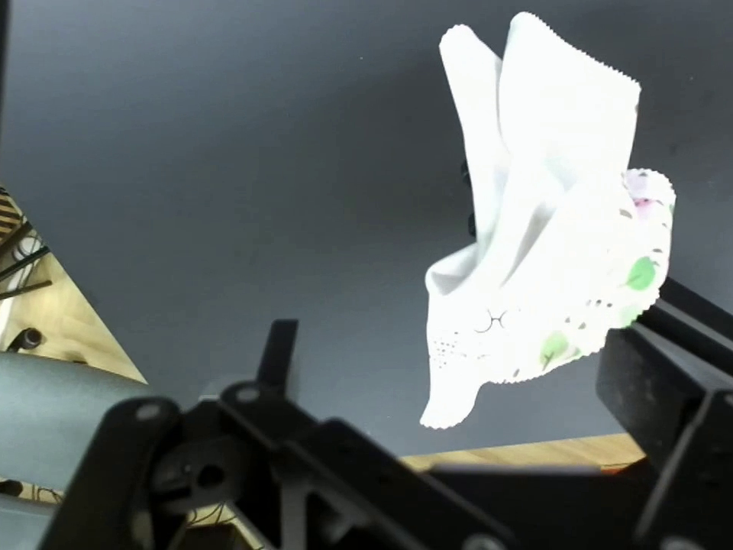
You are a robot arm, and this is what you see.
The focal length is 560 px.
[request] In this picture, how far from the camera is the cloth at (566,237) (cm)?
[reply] 20.0 centimeters.
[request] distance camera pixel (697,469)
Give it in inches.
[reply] 3.5 inches.
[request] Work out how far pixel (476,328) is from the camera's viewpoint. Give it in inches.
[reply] 8.3 inches.
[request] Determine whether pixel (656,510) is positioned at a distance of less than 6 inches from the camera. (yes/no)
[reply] Yes.
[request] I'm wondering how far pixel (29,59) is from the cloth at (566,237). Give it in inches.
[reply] 16.7 inches.
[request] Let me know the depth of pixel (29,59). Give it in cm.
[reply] 42.2 centimeters.
